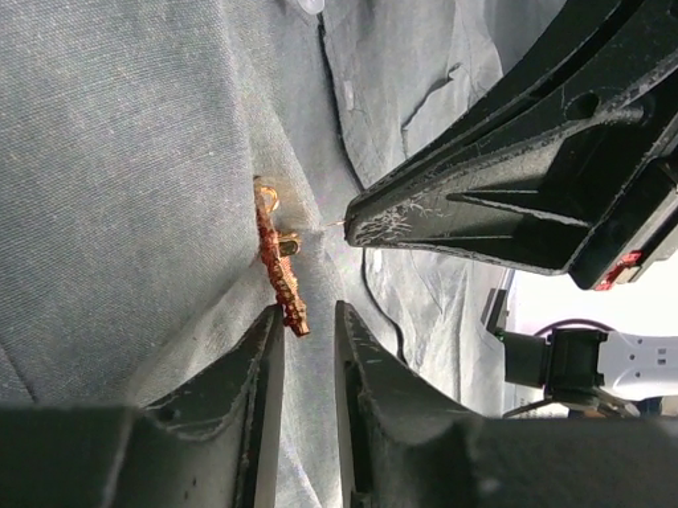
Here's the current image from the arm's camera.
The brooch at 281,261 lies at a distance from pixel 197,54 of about 2.5 inches.
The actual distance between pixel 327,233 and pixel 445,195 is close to 2.0 inches.
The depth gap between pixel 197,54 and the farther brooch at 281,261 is 1.5 inches.
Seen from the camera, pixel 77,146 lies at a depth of 3.6 inches.
